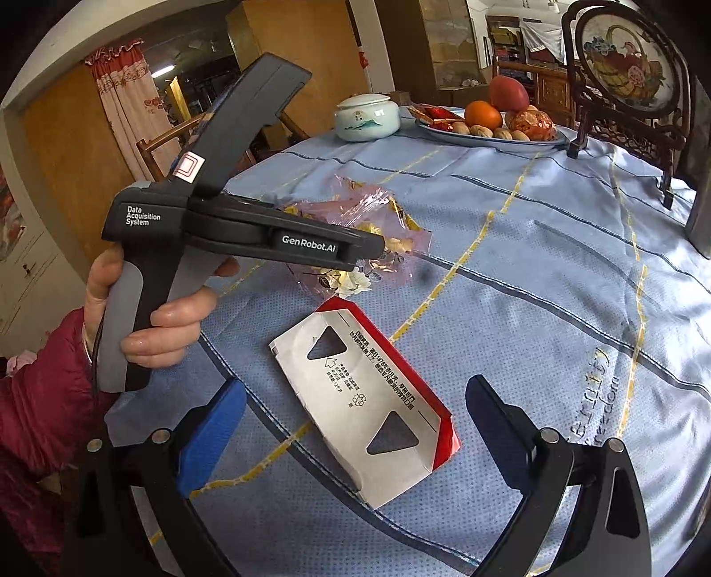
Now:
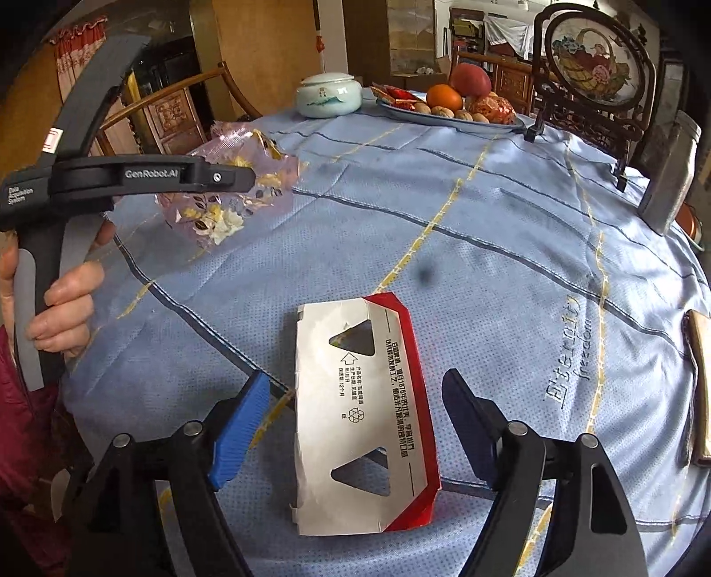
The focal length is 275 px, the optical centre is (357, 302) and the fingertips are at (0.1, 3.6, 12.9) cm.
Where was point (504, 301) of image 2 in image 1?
[521, 358]
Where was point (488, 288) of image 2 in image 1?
[505, 343]
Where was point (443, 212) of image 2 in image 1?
[470, 251]
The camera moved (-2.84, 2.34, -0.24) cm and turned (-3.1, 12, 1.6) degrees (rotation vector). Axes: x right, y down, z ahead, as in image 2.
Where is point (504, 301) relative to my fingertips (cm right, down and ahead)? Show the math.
Same point in image 1: (521, 358)
Lens distortion: too large to triangulate
Depth ≈ 15.8 cm
Right of the camera ≈ 9.4 cm
Down from the camera ≈ -0.1 cm
From the fingertips = (right, down, depth) - fingertips = (9.4, -0.1, 15.8) - (0.1, 3.6, 12.9) = (9.3, -3.7, 2.9) cm
Would closing now pinch that exact spot? no
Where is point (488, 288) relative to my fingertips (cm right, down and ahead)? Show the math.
Same point in image 1: (505, 343)
Lens distortion: too large to triangulate
Depth ≈ 16.6 cm
Right of the camera ≈ 8.6 cm
Down from the camera ≈ -0.9 cm
From the fingertips = (right, down, depth) - fingertips = (8.6, -0.9, 16.6) - (0.1, 3.6, 12.9) = (8.5, -4.5, 3.7) cm
Would closing now pinch that exact spot? no
